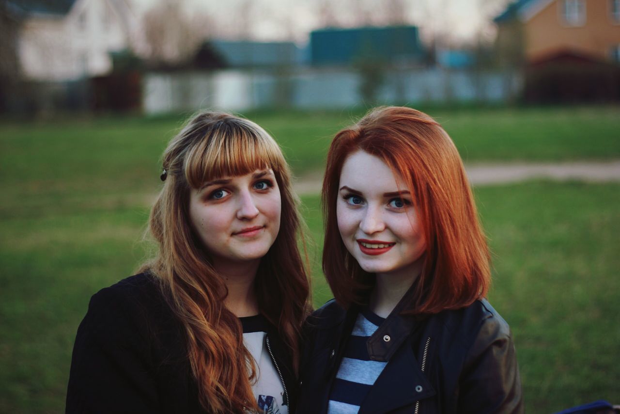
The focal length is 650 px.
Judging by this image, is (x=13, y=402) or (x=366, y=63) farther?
(x=366, y=63)

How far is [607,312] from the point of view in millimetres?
5484

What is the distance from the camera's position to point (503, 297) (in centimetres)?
600

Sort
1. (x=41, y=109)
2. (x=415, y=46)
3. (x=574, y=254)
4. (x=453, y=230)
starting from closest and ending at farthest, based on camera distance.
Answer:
1. (x=453, y=230)
2. (x=574, y=254)
3. (x=41, y=109)
4. (x=415, y=46)

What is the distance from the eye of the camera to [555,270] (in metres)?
6.79

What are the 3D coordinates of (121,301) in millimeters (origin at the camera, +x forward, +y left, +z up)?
(2082, 603, -302)

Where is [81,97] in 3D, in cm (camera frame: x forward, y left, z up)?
(3089, 1087, 520)

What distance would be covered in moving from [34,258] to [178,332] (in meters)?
6.87

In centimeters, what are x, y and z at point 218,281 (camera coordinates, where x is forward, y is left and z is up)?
(227, 32, -26)

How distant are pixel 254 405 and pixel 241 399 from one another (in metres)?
0.05

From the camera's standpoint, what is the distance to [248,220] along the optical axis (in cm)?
221

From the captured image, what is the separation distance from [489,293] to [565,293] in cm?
73

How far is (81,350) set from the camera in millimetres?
2008

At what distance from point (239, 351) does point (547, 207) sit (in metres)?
8.67

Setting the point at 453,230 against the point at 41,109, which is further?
the point at 41,109

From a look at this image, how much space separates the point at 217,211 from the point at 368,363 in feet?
2.33

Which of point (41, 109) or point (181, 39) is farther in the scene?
point (181, 39)

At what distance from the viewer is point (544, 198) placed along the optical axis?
419 inches

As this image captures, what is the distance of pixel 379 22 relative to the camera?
161 feet

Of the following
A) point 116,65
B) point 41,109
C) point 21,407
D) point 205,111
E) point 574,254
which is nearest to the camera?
point 205,111

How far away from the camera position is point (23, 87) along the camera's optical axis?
27594 millimetres

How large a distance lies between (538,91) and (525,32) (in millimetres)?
5638

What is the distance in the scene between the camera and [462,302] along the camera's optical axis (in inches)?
75.9
